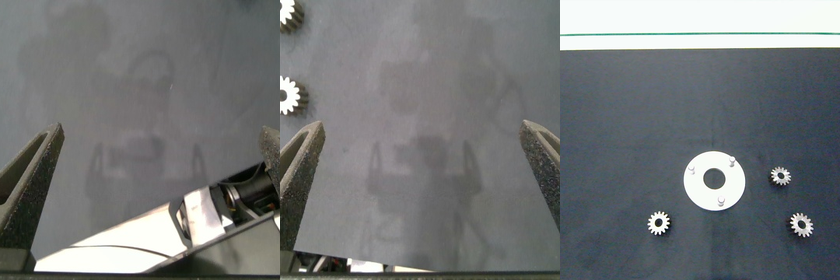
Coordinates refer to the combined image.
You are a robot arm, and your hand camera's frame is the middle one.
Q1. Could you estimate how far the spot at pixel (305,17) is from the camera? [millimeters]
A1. 287 millimeters

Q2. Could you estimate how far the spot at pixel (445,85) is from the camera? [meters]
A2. 0.292 meters

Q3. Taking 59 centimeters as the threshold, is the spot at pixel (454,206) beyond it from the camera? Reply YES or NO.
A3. NO

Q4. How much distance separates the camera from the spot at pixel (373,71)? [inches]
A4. 11.4 inches

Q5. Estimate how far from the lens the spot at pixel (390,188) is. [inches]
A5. 11.6 inches

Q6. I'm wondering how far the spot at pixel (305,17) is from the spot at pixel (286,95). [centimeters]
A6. 9.6 centimeters

